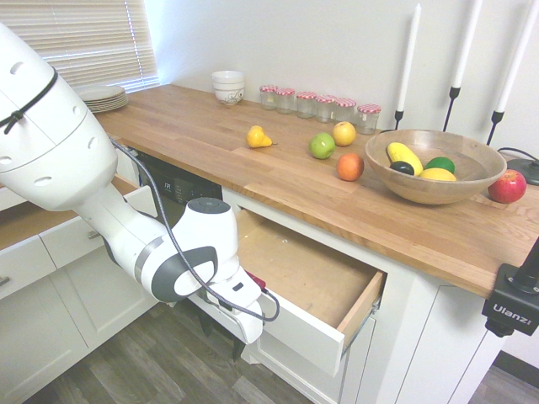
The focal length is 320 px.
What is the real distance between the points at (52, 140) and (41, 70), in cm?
6.1
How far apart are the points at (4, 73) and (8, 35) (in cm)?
3.6
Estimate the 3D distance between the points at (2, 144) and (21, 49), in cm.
8.1
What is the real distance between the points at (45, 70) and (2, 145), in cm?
7.6
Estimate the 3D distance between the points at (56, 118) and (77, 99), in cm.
4.1
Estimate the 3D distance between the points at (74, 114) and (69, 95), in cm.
1.8
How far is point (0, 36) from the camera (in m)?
0.257
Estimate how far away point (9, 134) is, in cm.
26.8
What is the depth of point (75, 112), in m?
0.306
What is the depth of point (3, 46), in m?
0.257
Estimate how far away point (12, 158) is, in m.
0.279
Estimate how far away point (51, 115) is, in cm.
28.4
